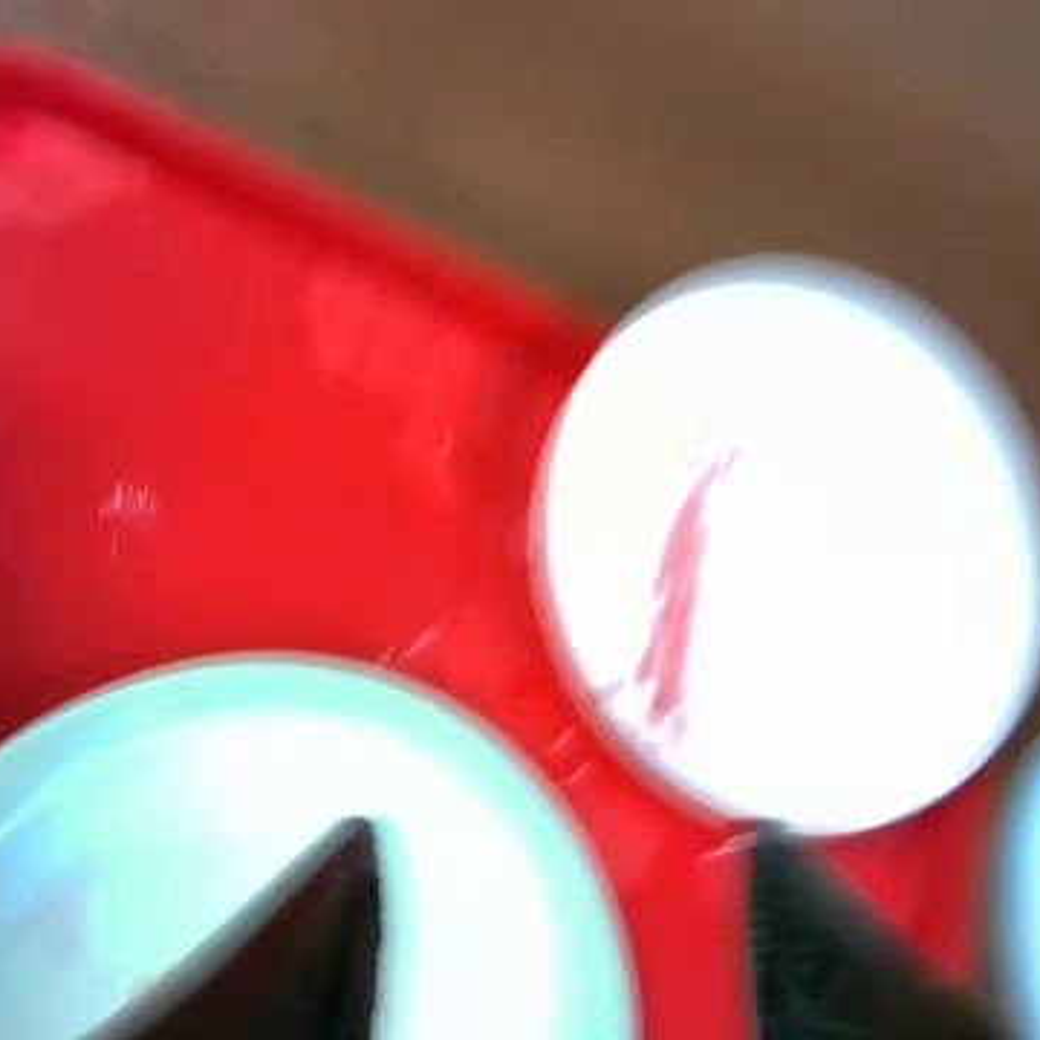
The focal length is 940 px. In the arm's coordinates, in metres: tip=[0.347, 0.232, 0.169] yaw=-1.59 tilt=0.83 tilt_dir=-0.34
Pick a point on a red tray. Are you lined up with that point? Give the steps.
Red tray: at (99, 414)
Where the gripper would land if it went straight down: (350, 854)
Gap right in the picture ≈ -0.081 m
Gap up in the picture ≈ 0.117 m
Picture right, in the arm's axes = (cos(yaw), sin(yaw)) = (cos(-1.59), sin(-1.59)) = (-0.019, -1.000)
Picture up, in the arm's axes = (-sin(yaw), cos(yaw)) = (1.000, -0.019)
Move = gap right × picture right + gap up × picture up = -0.081 × (-0.019, -1.000) + 0.117 × (1.000, -0.019) = (0.119, 0.079) m
Goal = tip + move = (0.347, 0.232) + (0.119, 0.079) = (0.466, 0.311) m
Length of the move = √(0.119² + 0.079²) = 0.143 m
Lined up (within 0.02 m)? 0.143 ≥ 0.02, so no
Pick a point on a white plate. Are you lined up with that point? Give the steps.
White plate: at (793, 501)
Where the gripper would land if it went straight down: (350, 854)
Gap right in the picture ≈ 0.141 m
Gap up in the picture ≈ 0.117 m
Picture right, in the arm's axes = (cos(yaw), sin(yaw)) = (cos(-1.59), sin(-1.59)) = (-0.019, -1.000)
Picture up, in the arm's axes = (-sin(yaw), cos(yaw)) = (1.000, -0.019)
Move = gap right × picture right + gap up × picture up = 0.141 × (-0.019, -1.000) + 0.117 × (1.000, -0.019) = (0.114, -0.143) m
Goal = tip + move = (0.347, 0.232) + (0.114, -0.143) = (0.461, 0.089) m
Length of the move = √(0.114² + (-0.143)²) = 0.183 m
Lined up (within 0.02 m)? 0.183 ≥ 0.02, so no
